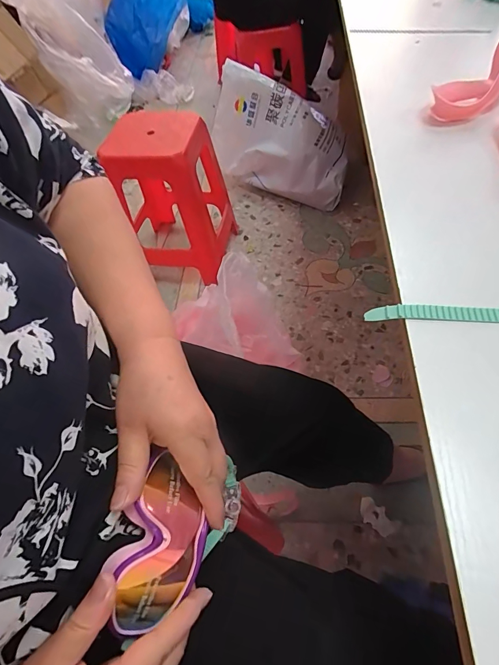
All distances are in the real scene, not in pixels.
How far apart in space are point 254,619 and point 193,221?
4.047 feet

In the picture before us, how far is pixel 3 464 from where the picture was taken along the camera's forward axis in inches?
7.55

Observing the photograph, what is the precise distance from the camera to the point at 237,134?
4.955 ft

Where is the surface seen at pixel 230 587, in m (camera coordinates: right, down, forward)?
(-0.017, 0.258, 0.358)

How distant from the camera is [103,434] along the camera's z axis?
28.8 centimetres

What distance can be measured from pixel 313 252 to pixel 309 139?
485mm

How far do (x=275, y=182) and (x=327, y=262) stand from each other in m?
0.467

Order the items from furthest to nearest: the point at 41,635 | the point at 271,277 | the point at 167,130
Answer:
the point at 271,277 → the point at 167,130 → the point at 41,635

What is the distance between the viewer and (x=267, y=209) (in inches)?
62.65

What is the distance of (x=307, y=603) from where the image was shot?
0.342 meters

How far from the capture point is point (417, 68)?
61.9 centimetres

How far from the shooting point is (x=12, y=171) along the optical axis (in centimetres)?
23.2

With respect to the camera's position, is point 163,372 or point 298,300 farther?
point 298,300

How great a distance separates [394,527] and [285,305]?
753 millimetres

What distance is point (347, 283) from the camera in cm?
129.6

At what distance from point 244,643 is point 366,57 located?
89.6 cm

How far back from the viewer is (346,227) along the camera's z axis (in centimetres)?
147.1

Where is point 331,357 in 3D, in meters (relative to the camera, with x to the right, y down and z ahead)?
(0.264, 0.080, 1.118)

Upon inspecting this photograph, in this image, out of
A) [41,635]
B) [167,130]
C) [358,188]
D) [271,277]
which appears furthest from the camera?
[358,188]

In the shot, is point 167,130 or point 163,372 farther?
point 167,130

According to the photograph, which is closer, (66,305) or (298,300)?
(66,305)

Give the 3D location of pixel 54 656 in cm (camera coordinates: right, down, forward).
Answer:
(-11.6, 19.5, 21.9)

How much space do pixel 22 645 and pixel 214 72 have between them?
2824 millimetres
